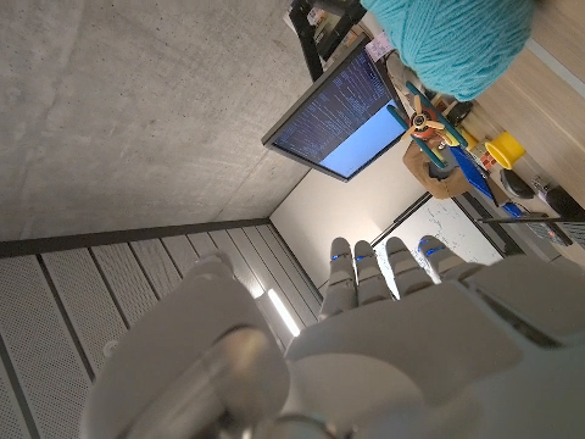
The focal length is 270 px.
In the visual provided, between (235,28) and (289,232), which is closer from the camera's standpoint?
(235,28)

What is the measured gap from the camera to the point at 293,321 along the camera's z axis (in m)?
1.945

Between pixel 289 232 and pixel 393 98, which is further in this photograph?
pixel 289 232

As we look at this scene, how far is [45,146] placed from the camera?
3.573 feet

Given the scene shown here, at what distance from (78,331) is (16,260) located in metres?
0.390

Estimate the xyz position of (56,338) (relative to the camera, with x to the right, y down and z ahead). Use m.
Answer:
(-0.964, 0.452, 1.165)

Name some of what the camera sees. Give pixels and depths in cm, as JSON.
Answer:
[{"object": "monitor", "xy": [335, 112], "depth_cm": 80.7}, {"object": "yarn skein", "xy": [452, 42], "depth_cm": 23.3}]

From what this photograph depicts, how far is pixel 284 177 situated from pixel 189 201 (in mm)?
874

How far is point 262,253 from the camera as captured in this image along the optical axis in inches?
96.49

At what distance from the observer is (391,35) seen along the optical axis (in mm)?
273

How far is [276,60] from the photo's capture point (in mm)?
1433

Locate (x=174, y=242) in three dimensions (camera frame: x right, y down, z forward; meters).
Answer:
(-0.789, 0.146, 1.888)

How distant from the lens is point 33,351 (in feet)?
3.596

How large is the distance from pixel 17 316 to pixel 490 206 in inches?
99.45

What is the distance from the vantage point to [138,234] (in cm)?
174.0

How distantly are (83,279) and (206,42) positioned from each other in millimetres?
1166

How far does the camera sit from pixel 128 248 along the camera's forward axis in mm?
1641

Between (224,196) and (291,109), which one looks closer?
(291,109)
